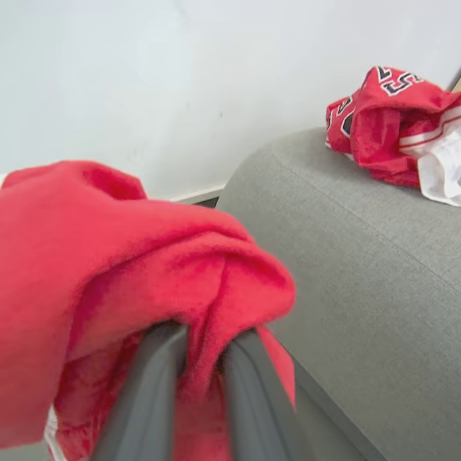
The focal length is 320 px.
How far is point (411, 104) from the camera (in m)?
0.336
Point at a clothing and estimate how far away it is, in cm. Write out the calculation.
Pixel: (401, 124)
Edges: (388, 181), (424, 80)
Size in pixels = sqrt((424 - 388)**2 + (181 - 80)**2) = 107 px
True size ~ 11.5 cm
Distance from the camera = focal length * true size / size in pixels = 320 * 11.5 / 107 = 34.4 cm
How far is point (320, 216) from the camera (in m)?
0.394
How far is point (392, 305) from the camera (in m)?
0.344
